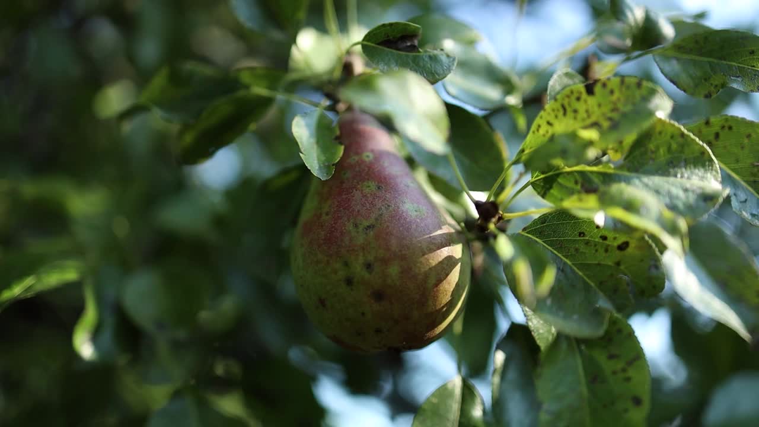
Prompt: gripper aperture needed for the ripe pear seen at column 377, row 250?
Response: 6.6 cm

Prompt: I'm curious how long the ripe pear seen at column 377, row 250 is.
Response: 9.4 cm

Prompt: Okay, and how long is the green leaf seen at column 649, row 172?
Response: 6.8 cm

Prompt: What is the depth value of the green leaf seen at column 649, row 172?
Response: 37.4 cm

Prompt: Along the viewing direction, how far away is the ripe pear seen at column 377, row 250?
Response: 39.1 cm

